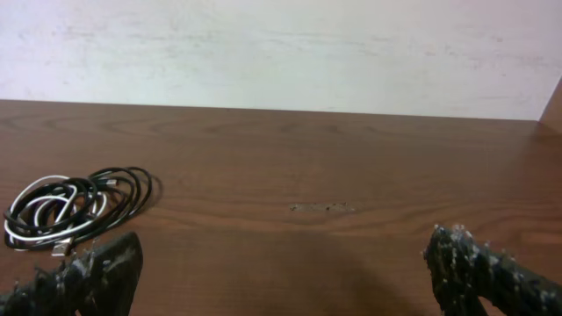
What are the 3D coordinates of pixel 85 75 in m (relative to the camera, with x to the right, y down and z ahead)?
(-0.402, -0.170, 0.588)

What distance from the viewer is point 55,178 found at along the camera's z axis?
0.391 meters

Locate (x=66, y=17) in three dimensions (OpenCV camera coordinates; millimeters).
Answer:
(-400, -263, 531)

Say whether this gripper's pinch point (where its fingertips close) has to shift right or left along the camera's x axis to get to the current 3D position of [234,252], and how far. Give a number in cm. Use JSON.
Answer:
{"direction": "left", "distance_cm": 4.6}

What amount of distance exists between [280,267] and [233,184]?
145 millimetres

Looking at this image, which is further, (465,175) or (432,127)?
(432,127)

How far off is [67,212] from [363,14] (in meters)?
0.546

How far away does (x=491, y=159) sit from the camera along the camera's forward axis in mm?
467

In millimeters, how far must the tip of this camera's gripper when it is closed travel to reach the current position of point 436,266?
49

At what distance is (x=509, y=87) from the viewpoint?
0.580m

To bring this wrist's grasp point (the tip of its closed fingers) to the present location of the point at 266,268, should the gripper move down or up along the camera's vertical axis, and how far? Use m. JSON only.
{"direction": "down", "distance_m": 0.075}

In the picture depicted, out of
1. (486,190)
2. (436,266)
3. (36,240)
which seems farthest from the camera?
(486,190)

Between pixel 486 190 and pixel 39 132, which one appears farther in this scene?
pixel 39 132

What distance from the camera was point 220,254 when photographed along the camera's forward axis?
0.959 ft

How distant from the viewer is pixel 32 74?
1.940 feet

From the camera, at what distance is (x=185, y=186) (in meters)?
0.384

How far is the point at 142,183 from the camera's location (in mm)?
387

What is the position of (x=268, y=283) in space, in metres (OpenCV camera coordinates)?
(-0.010, 0.119, 0.267)

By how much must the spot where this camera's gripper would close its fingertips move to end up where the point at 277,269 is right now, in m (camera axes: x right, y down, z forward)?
(-0.001, 0.076, 0.185)

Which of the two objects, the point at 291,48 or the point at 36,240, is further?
the point at 291,48

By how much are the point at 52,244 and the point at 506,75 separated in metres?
0.789

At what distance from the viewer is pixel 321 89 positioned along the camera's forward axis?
592mm

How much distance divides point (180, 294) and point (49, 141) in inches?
15.58

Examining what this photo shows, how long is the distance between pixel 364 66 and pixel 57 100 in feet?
2.173

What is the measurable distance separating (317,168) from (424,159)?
18.2cm

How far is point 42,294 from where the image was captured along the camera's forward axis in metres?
0.062

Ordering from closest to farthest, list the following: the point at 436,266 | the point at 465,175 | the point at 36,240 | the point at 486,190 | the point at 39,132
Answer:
the point at 436,266, the point at 36,240, the point at 486,190, the point at 465,175, the point at 39,132
